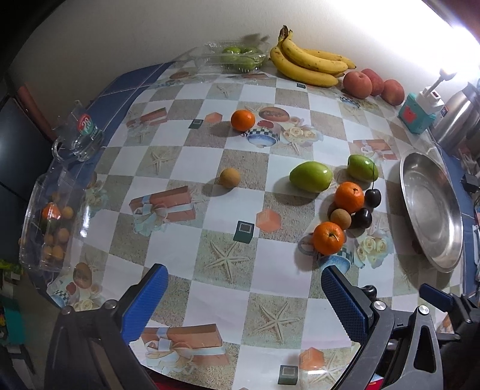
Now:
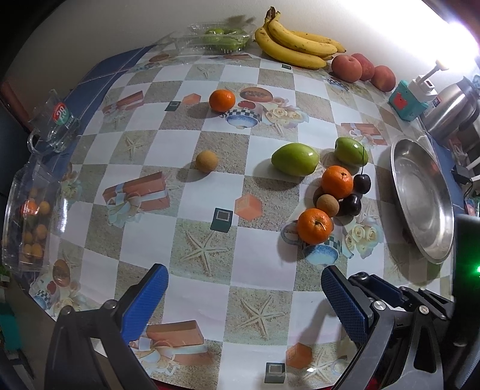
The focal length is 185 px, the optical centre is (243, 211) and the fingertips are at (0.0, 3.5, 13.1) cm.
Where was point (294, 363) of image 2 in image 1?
[306, 366]
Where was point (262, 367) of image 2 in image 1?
[276, 369]
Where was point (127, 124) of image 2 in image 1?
[152, 139]
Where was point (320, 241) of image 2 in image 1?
[334, 252]
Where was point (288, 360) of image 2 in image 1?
[301, 363]
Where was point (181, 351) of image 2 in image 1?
[200, 353]
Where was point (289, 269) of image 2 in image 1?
[304, 278]
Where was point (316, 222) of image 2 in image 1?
[330, 234]
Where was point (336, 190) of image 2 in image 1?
[349, 205]
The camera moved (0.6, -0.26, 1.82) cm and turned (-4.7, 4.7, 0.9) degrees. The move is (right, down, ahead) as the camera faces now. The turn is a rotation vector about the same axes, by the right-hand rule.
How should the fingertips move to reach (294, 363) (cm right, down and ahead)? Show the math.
In image 1: (306, 366)
Lens distortion: too large to triangulate
Depth ≈ 14.0 cm
Right of the camera ≈ 5.4 cm
Down from the camera ≈ 16.1 cm
Offset = (right, down, depth) − fingertips = (5.4, 16.1, 14.0) − (0.0, 3.5, 13.1) = (5.4, 12.6, 0.9) cm
Between the fingers? no
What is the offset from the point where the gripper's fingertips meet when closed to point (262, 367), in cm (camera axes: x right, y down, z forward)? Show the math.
In image 1: (276, 369)
Lens distortion: too large to triangulate
Depth ≈ 13.9 cm
Right of the camera ≈ 2.0 cm
Down from the camera ≈ 16.1 cm
Offset = (right, down, depth) − fingertips = (2.0, 16.1, 13.9) − (0.0, 3.5, 13.1) = (2.0, 12.6, 0.8) cm
Between the fingers? no
